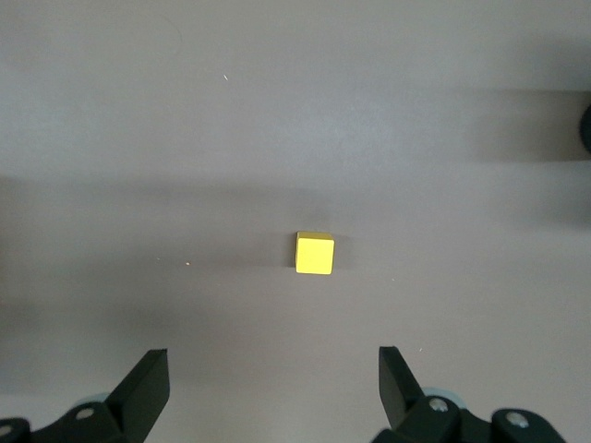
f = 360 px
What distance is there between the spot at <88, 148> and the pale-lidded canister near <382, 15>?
no pale-lidded canister in view
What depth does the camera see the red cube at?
not visible
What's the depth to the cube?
~49.0 centimetres
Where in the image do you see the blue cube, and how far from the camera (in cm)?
not visible
